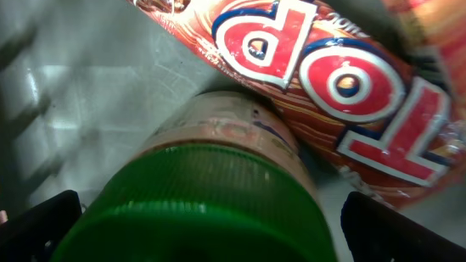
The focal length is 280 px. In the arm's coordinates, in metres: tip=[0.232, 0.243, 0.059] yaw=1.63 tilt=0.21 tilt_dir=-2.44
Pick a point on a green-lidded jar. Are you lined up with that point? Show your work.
Green-lidded jar: at (204, 202)
Going straight down, the gripper lands at: (217, 155)
Gap right in the picture: about 0.005 m (measured parallel to the ground, though from here the point appears left of the landing spot)
Gap up in the picture: about 0.029 m (measured parallel to the ground, though from here the point appears below the landing spot)
Picture right, in the arm's axes = (cos(yaw), sin(yaw)) = (cos(1.63), sin(1.63)) = (-0.059, 0.998)
Picture up, in the arm's axes = (-sin(yaw), cos(yaw)) = (-0.998, -0.059)
Move = gap right * picture right + gap up * picture up = 0.005 * (-0.059, 0.998) + 0.029 * (-0.998, -0.059) = (-0.029, 0.003) m
New position = tip + move = (0.232, 0.243) + (-0.029, 0.003) = (0.203, 0.246) m
Length of the move = sqrt((-0.029)^2 + 0.003^2) = 0.029 m
Lined up (within 0.02 m)? 0.029 >= 0.02, so no
